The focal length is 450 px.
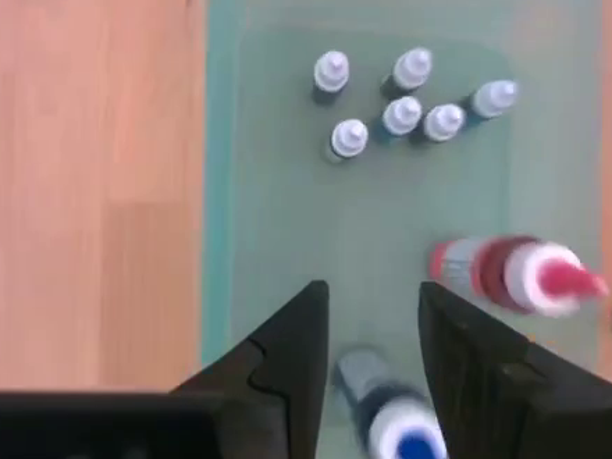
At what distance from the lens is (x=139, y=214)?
0.26m

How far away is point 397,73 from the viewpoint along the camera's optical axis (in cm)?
24.5

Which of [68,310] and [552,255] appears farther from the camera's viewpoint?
[68,310]

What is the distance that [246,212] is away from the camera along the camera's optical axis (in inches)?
10.38

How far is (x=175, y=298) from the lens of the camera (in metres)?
0.26

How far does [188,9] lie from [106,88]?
65mm

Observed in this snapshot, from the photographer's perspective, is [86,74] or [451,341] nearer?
[451,341]

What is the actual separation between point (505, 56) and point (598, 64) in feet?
0.21

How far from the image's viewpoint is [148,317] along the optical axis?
25.8cm

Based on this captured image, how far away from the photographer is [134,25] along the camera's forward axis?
0.864 ft

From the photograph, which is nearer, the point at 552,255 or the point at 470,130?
the point at 552,255

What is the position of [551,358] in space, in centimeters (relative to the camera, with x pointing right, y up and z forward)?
(3.8, -2.0, 6.7)

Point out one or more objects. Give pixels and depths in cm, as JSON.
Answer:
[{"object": "red-bodied bottle", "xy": [501, 274], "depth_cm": 19.5}]

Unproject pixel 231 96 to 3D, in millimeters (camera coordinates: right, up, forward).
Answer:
(-43, 77, 266)

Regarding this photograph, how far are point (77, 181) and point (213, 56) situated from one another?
104 millimetres

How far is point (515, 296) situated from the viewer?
0.19m

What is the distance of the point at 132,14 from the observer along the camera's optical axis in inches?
10.38

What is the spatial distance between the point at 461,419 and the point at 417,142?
21.4cm
